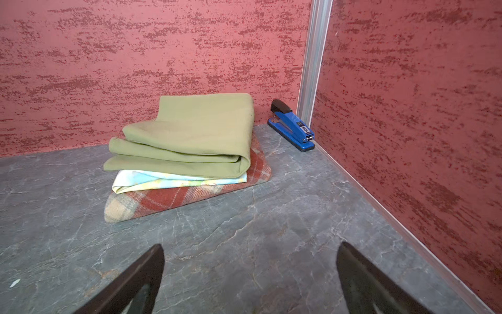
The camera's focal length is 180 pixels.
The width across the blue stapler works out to 5 centimetres.
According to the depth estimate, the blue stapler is 39 centimetres from the camera.
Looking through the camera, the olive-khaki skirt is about 25 centimetres away.
